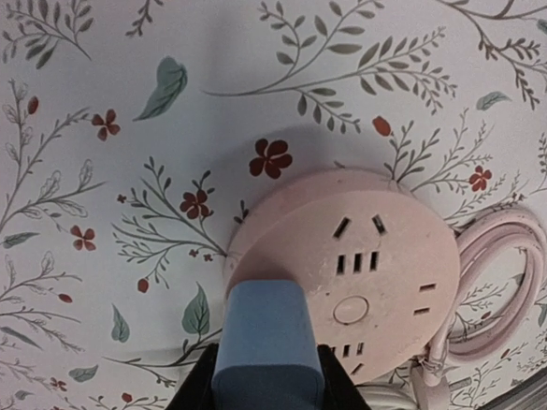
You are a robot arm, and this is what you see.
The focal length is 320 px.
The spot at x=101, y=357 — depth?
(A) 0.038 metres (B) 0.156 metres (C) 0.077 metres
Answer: B
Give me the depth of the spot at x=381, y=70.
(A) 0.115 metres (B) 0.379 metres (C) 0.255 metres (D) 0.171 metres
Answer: A
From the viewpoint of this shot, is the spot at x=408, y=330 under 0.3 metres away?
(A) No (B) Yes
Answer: B
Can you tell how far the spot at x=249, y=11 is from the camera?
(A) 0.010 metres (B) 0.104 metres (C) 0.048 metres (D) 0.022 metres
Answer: B
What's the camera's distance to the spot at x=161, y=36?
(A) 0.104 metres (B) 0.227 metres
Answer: A
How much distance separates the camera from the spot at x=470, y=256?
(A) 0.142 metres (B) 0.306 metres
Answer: A
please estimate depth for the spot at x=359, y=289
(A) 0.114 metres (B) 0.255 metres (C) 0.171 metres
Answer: A
